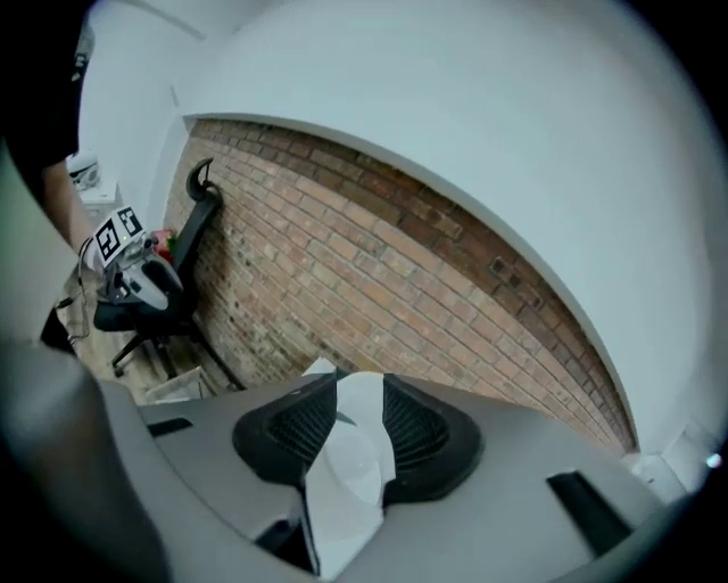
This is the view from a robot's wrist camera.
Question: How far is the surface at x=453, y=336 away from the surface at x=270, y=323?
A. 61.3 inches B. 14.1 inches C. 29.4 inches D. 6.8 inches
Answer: C

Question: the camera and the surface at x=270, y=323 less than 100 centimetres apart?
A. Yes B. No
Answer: A

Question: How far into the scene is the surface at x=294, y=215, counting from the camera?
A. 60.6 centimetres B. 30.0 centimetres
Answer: A

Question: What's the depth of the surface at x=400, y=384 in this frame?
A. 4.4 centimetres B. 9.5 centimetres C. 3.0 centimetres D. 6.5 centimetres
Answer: B

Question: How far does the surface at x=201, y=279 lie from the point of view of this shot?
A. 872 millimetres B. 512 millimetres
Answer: A

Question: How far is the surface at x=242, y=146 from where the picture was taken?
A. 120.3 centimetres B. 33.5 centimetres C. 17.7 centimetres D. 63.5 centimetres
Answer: D

